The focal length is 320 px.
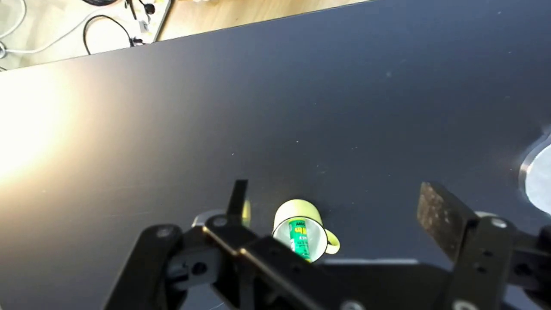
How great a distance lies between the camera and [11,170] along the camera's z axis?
60.0cm

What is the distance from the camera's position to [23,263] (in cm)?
65.4

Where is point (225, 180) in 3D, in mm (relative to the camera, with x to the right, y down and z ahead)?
(-97, 46, 597)

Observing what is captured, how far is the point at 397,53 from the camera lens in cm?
53.1

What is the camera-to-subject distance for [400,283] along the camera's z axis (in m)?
0.088

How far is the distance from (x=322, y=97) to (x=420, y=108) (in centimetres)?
17.4

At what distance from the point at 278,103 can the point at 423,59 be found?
256mm

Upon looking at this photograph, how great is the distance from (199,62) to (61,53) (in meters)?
1.187

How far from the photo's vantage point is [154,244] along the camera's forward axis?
0.101 meters

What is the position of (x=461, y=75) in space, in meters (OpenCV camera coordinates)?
(0.314, -0.139, 0.539)

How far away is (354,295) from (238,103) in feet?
1.666

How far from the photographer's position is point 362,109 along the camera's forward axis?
55.7 centimetres

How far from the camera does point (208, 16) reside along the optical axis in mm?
1320

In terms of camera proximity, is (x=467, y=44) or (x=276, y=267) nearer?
(x=276, y=267)

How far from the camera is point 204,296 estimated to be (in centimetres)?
66.9

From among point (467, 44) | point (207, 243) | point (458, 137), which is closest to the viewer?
point (207, 243)

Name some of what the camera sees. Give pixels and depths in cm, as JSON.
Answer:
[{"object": "glue stick", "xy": [298, 238], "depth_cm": 54.3}, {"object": "cup", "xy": [296, 209], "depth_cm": 55.3}]

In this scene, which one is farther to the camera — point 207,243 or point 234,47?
point 234,47
